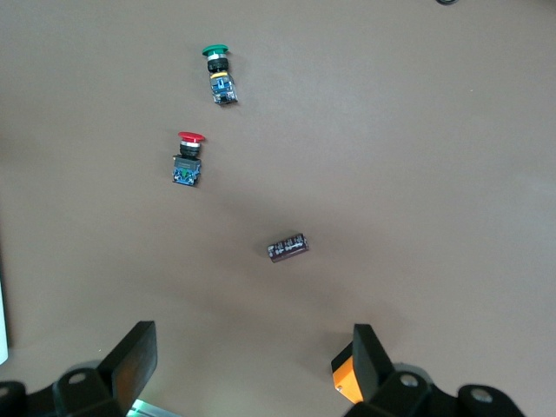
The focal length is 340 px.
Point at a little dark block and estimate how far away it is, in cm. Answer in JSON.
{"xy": [294, 245], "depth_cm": 53.5}
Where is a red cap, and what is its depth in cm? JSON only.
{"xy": [188, 136], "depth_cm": 49.5}
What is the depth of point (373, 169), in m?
0.53
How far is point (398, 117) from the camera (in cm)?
51.1
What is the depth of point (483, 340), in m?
0.58
